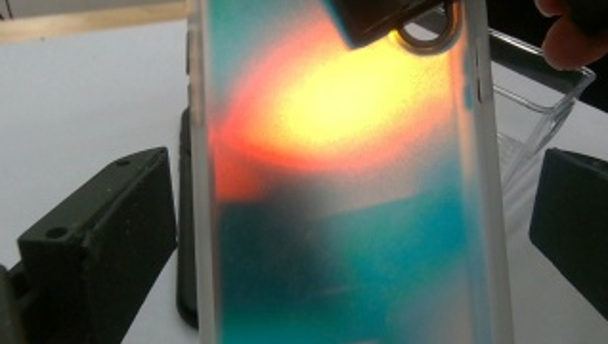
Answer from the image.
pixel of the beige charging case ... not found
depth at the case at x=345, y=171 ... 9.8 centimetres
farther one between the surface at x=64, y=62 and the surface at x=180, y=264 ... the surface at x=64, y=62
